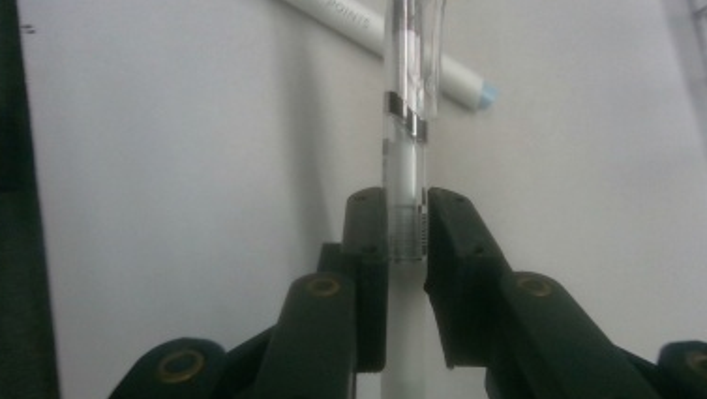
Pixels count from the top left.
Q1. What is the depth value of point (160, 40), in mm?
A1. 135 millimetres

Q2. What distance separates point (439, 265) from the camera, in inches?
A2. 3.2 inches

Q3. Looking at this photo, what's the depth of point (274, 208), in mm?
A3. 140 millimetres

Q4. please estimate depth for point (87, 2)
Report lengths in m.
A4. 0.129 metres

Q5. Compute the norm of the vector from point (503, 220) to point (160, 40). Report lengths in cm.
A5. 14.5 centimetres

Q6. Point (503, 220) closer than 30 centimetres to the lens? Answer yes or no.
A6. yes

